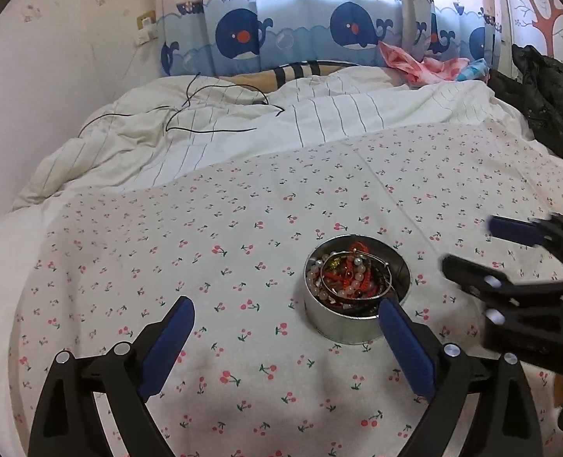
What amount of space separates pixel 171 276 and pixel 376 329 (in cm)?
23.3

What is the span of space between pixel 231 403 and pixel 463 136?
64.1cm

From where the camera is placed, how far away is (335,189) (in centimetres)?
36.3

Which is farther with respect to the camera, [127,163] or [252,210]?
[127,163]

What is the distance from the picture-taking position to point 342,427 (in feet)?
0.45

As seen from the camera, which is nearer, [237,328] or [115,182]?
[237,328]

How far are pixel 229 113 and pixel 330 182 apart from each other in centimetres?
47.3

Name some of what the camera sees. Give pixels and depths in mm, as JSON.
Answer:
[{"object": "round tin", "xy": [354, 324], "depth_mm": 173}, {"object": "bed", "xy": [325, 198], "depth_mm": 352}]

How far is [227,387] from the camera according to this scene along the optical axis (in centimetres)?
17.3

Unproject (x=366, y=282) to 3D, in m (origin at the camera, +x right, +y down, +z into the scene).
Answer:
(0.078, 0.050, 0.208)

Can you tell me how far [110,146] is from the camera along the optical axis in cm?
52.4

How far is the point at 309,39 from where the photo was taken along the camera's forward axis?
29.53 inches

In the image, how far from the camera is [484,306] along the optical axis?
0.563ft

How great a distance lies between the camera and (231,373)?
18.2cm

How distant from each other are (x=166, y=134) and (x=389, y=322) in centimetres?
73.8

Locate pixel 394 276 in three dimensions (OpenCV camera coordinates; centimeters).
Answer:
(10.6, 4.4, 20.6)

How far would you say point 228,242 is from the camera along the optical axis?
29.5 centimetres

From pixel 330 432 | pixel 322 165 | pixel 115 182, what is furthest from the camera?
pixel 115 182
